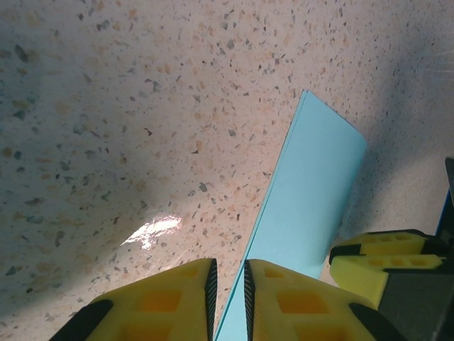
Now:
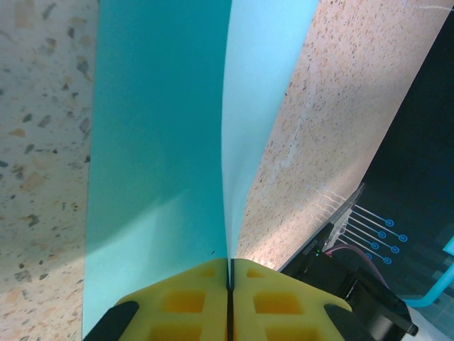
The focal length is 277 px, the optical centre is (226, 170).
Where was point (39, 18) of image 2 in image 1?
[190, 218]
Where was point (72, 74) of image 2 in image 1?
[200, 237]
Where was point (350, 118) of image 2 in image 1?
[391, 202]
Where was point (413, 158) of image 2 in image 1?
out of view
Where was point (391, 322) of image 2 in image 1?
out of view
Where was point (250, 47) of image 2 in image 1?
[291, 189]
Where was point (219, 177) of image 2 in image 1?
hidden
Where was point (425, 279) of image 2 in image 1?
out of view
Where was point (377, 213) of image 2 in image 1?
out of view
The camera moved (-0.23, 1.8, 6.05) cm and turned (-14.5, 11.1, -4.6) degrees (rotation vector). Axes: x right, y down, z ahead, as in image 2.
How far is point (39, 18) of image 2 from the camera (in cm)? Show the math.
Same point in image 1: (190, 218)
Lens distortion: small
Without the rotation = (190, 218) rotated by (14.5, -11.1, 4.6) degrees = (133, 142)
Shift in y = 142 - 18 = 124 px
Pixels from centre = 142 - 170 = -28 px
Depth = (focal length * move down - pixels from centre * move ahead) / shift = (277 * 1.8 - (-28) * 6.05) / 124 = (498.6 - (-169.4)) / 124 = 668 / 124 = 5.4 cm
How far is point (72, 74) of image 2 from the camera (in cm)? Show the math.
Same point in image 1: (200, 237)
Lens distortion: small
Without the rotation = (200, 237) rotated by (14.5, -11.1, 4.6) degrees = (143, 162)
Shift in y = 162 - 74 = 88 px
Pixels from centre = 162 - 170 = -8 px
Depth = (focal length * move down - pixels from centre * move ahead) / shift = (277 * 1.8 - (-8) * 6.05) / 88 = (498.6 - (-48.4)) / 88 = 547 / 88 = 6.2 cm
